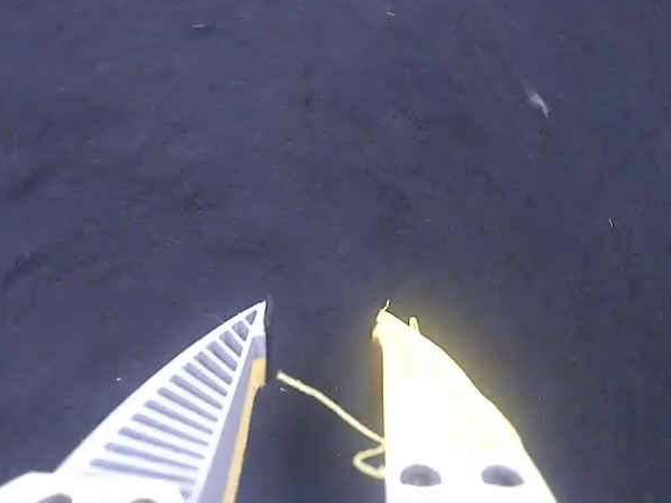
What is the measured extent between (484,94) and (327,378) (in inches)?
5.43

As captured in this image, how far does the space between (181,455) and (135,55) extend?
155mm

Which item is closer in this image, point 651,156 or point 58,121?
point 58,121

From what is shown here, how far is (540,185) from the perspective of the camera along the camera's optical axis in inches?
8.30

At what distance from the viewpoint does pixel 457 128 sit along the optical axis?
210 millimetres

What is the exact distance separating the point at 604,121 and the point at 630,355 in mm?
104

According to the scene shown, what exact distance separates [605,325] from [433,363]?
0.120 metres

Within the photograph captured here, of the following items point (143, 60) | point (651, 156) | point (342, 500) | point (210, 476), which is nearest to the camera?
point (210, 476)

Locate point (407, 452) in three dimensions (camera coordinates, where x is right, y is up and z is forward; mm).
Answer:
(12, -33, 83)

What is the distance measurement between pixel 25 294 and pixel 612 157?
0.766ft

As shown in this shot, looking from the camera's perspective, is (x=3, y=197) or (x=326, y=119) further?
(x=326, y=119)

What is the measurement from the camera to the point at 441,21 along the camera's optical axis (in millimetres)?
226

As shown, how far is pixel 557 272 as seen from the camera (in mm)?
200

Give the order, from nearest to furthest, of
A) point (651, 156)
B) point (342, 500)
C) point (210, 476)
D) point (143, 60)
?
point (210, 476)
point (342, 500)
point (143, 60)
point (651, 156)

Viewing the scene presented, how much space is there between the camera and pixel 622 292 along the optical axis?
204mm

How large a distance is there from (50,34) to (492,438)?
19.3 centimetres

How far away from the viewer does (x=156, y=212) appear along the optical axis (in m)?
0.170

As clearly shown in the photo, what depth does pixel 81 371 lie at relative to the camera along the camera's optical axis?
0.151 metres

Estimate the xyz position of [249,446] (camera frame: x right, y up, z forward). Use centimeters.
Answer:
(-2.6, -5.9, 15.5)

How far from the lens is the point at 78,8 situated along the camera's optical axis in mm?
186

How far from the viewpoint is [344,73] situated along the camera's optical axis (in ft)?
0.673

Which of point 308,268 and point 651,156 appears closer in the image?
point 308,268

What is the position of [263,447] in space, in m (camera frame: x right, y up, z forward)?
(-0.022, -0.060, 0.156)
